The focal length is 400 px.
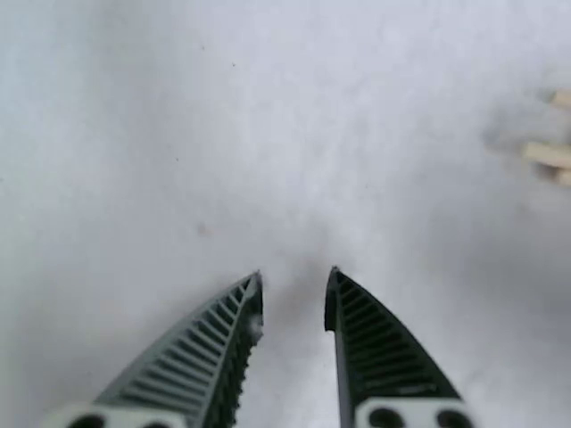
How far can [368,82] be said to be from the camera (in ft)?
0.50

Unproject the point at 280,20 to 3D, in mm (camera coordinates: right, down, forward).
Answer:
(-2, -77, 159)

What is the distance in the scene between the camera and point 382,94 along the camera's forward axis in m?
0.15

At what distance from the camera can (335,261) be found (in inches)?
6.05

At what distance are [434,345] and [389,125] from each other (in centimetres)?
8.2

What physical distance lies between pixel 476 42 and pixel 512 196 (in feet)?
0.18

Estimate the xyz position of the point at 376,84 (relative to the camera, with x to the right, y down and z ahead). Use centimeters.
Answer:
(3.4, -4.9, 15.1)

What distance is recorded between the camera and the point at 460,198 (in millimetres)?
144

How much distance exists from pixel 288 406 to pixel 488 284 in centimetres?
8.6

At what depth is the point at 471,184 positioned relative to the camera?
14.3 centimetres

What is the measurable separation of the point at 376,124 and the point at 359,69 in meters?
0.02

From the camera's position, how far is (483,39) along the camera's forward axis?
14.3cm

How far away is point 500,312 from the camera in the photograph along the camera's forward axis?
141mm

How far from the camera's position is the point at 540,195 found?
5.45 inches

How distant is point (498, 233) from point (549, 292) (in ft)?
0.08

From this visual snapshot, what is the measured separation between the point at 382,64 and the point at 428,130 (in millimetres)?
30

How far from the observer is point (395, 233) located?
149 mm

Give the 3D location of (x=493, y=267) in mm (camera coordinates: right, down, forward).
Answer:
(73, 18, 142)
